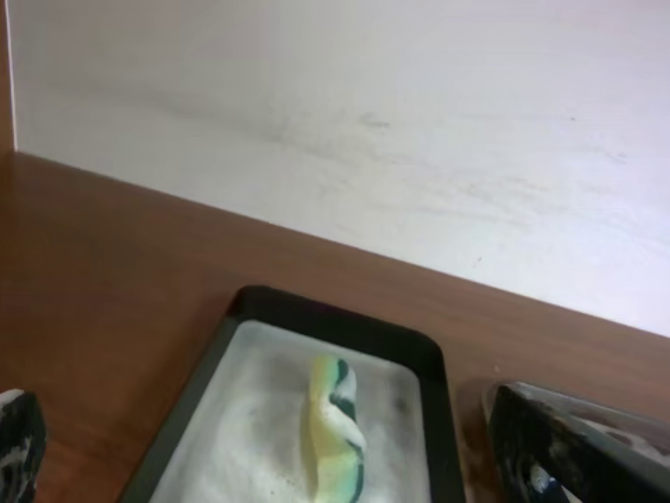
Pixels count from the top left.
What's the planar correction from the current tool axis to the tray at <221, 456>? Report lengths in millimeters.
To line the gripper up with the tray at <221, 456> in its own frame, it should move 33 mm to the left and 184 mm down.
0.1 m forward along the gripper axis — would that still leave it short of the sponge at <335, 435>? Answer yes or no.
yes
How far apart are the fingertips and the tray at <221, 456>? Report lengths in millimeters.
Roughly 234 mm.
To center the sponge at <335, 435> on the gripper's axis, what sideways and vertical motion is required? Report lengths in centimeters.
Move the gripper 4.0 cm to the right and 15.0 cm down.
